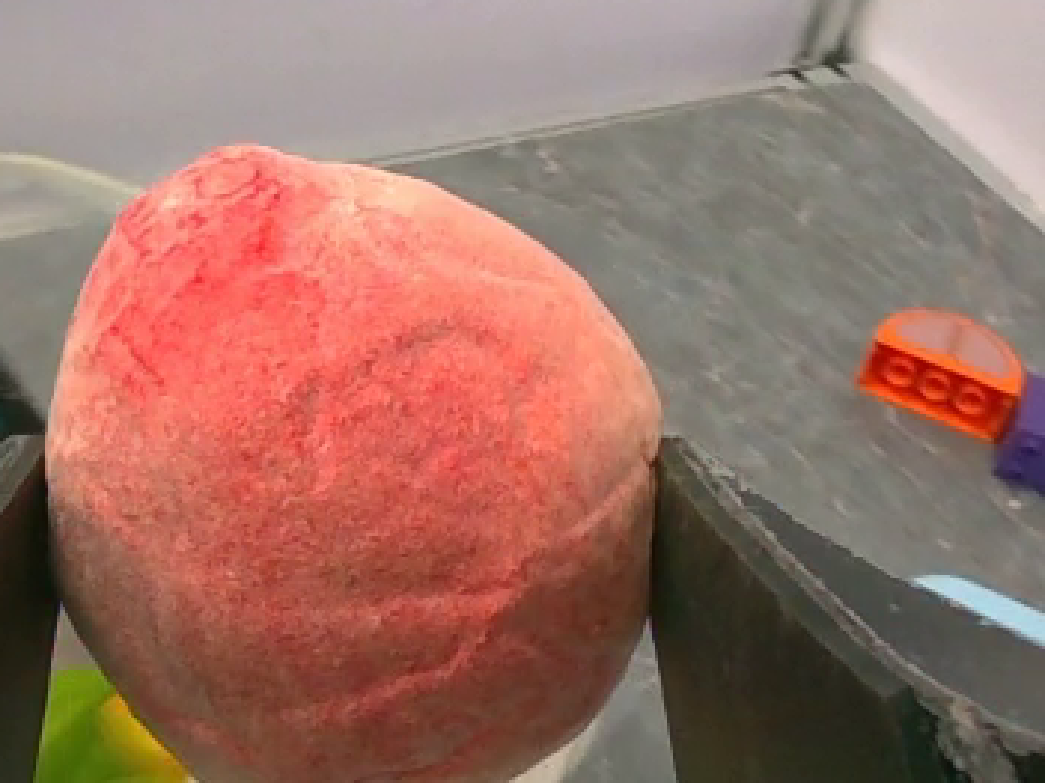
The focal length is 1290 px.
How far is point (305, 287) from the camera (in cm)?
12.7
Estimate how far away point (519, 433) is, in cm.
12.5
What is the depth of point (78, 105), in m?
0.695
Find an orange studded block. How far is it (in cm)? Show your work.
Pixel: (942, 370)
Edges: (873, 339), (1020, 396)
Apparent span = sqrt((1020 - 873)**2 + (396 - 339)**2) = 158 px
Actual span ~ 6.5 cm
Distance = focal length * actual span / apparent span = 1290 * 6.5 / 158 = 53.1 cm
